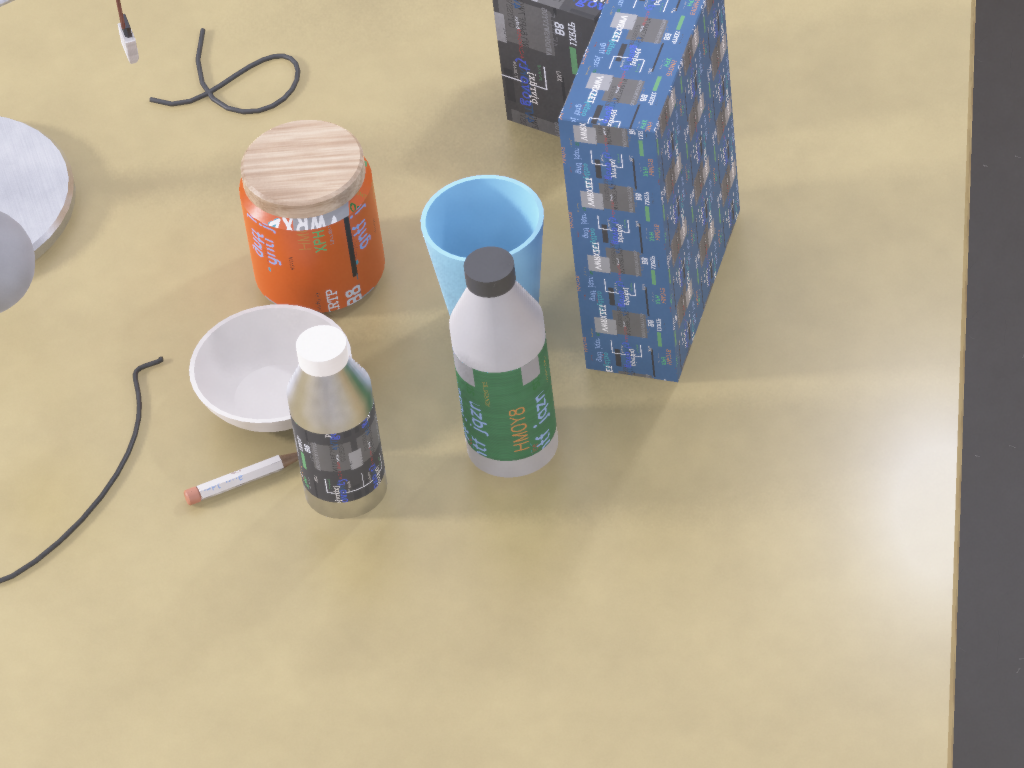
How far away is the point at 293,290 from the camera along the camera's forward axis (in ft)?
9.569

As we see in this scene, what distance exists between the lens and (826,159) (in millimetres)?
2991

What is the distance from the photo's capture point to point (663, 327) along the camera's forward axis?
283.3cm

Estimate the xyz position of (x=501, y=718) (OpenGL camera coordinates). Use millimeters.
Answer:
(-6, -195, -2695)

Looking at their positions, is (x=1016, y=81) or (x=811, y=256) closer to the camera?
(x=811, y=256)

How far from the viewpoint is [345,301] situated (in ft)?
9.602

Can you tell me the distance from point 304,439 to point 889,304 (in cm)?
39.2

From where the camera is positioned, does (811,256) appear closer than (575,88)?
No

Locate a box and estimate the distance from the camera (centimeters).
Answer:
(649,180), 274.2 centimeters

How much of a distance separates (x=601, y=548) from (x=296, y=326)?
10.31 inches

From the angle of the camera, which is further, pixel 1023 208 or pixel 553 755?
pixel 1023 208

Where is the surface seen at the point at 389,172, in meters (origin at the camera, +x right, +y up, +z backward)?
(-0.080, 0.138, -3.020)

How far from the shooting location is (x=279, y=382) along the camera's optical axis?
113.87 inches

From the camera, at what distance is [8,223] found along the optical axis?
110.85 inches

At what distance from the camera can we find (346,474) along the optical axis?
278.5 cm

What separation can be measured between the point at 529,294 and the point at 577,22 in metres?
0.251

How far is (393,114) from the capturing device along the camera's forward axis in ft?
10.031

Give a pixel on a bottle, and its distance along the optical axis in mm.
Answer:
(502,369), 2756 mm

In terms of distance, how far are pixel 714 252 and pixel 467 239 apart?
0.513 ft
